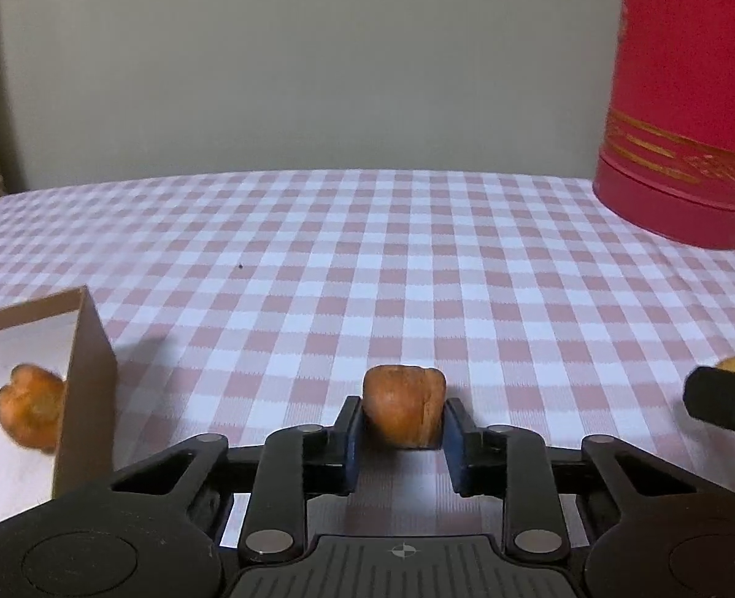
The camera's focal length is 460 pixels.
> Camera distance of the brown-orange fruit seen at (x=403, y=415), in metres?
0.137 m
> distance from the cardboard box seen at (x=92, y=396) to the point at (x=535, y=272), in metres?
0.231 m
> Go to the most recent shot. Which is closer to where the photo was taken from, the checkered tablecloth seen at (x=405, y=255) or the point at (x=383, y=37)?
The checkered tablecloth seen at (x=405, y=255)
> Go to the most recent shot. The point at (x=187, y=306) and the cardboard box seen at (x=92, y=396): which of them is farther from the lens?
The point at (x=187, y=306)
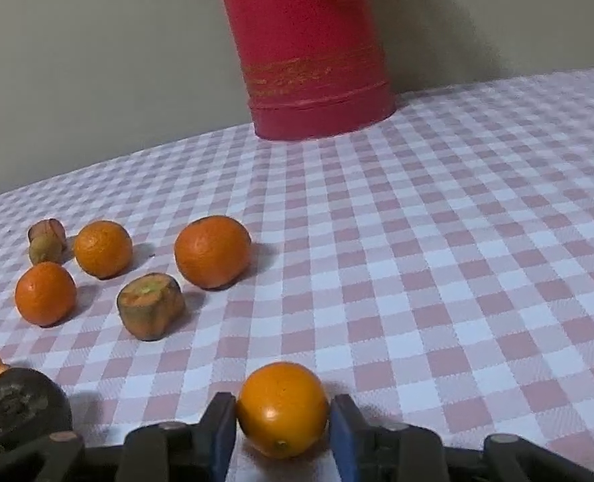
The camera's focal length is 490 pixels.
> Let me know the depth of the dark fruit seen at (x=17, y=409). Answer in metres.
0.150 m
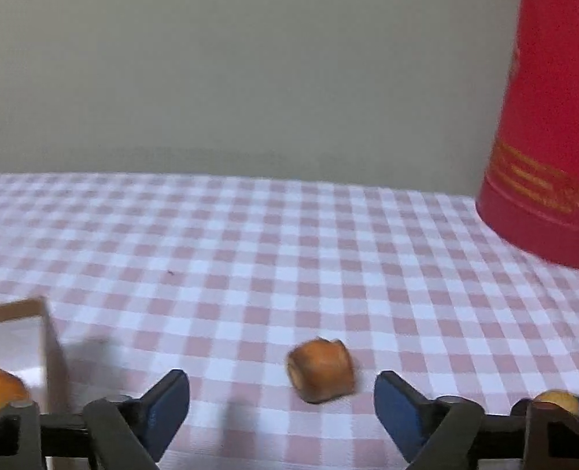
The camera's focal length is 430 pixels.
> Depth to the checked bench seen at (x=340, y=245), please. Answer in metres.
0.319 m
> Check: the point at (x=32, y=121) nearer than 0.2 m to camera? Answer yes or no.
No
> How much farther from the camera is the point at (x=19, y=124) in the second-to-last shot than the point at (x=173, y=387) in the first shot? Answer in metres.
0.412 m
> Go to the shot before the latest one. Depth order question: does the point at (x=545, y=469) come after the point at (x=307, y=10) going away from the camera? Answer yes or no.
No
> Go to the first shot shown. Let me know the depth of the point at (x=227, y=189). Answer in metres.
0.368 m
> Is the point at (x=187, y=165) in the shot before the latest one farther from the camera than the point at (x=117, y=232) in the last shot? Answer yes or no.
Yes
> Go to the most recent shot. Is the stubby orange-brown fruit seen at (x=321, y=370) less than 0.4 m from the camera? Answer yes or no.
Yes
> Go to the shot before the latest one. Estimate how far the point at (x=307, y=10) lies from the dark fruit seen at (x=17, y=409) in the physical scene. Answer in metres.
0.387 m
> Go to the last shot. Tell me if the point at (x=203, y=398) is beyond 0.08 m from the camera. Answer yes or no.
Yes
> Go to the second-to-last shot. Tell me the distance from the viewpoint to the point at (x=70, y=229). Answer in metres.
0.403 m
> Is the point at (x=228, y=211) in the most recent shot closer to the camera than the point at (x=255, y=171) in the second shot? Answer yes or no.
Yes
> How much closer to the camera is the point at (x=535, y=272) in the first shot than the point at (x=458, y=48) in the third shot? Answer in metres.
0.127 m
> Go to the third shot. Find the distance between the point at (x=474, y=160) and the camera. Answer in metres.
0.431 m
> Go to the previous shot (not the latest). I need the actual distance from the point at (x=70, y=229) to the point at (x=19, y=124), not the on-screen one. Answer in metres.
0.309 m
